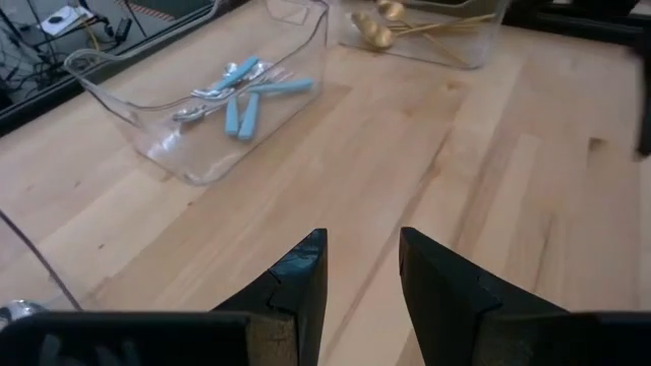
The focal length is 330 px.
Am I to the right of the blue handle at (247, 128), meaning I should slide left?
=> yes
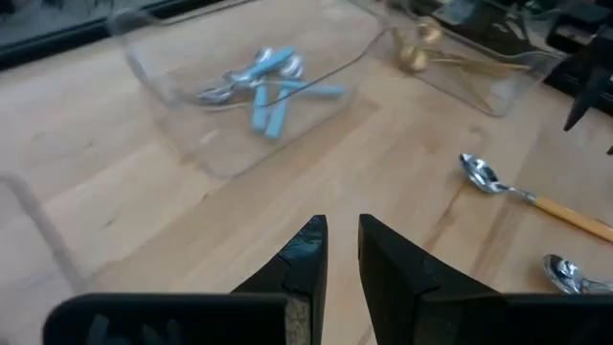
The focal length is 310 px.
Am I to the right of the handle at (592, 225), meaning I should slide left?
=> no
